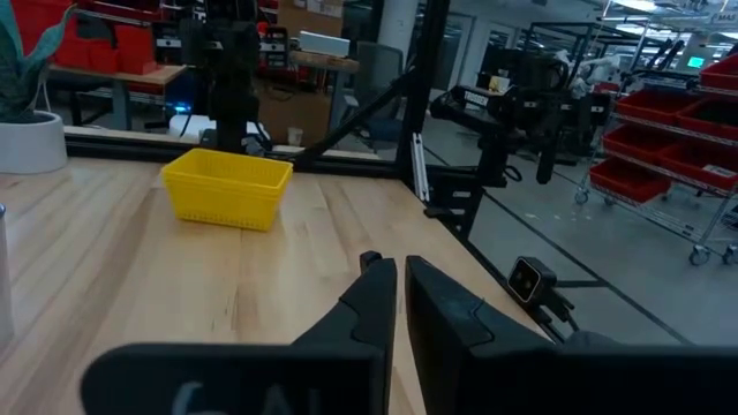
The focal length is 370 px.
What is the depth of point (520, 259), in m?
0.470
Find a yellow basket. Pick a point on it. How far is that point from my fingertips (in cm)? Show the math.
Where the fingertips would meet: at (406, 276), depth ~ 11.0 cm
Yellow basket: at (226, 186), depth ~ 48.0 cm
Forward = object depth - fingertip depth = 48.0 - 11.0 = 37.0 cm
Right of the fingertips ~ -19.8 cm
Down from the fingertips ~ -5.1 cm
Straight-line distance = sqrt(forward**2 + right**2 + down**2) = sqrt(37.0**2 + (-19.8)**2 + (-5.1)**2) = 42.3 cm
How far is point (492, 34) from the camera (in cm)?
419.4
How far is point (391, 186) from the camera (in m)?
0.784
